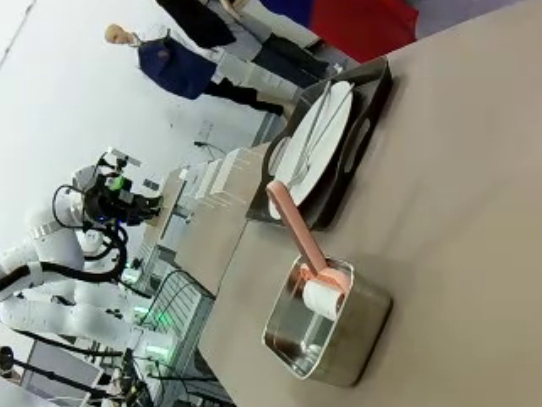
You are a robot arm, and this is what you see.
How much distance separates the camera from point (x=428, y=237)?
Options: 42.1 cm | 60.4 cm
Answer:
60.4 cm
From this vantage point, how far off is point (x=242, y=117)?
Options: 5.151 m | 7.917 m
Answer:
5.151 m
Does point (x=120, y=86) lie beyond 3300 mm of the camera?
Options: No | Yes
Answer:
Yes
